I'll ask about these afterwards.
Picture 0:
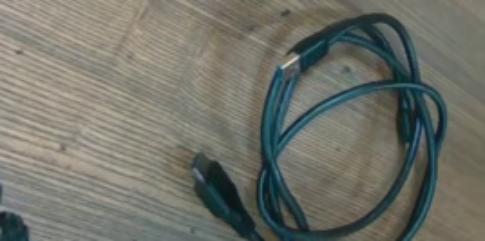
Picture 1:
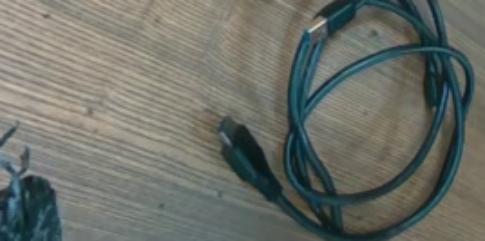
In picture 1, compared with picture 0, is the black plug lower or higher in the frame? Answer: higher
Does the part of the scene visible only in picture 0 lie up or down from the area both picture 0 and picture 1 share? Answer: up
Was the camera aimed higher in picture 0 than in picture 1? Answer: yes
